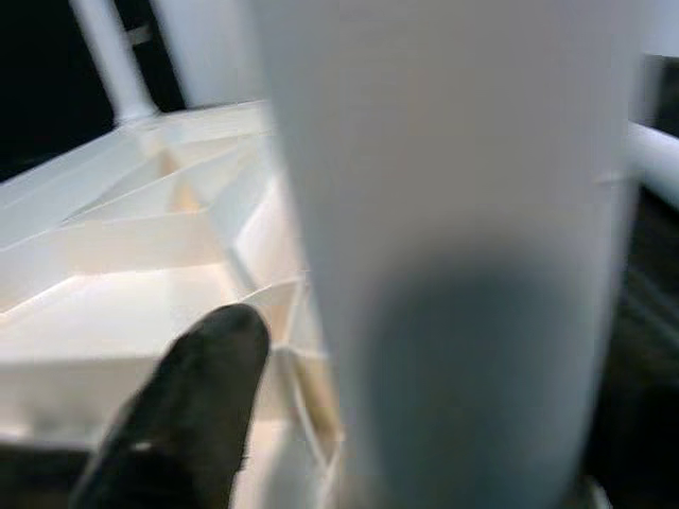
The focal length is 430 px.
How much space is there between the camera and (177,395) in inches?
2.48

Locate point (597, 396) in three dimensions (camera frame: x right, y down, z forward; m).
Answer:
(0.036, 0.021, 0.060)

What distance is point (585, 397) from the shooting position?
6.0 centimetres

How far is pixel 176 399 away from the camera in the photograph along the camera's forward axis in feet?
0.204

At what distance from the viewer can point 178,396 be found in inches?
2.48

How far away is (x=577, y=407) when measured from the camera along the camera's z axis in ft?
0.199

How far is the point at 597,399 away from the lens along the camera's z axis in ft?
0.198

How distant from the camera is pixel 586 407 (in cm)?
6.1

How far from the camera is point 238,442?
0.069m

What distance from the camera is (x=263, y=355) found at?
85 millimetres
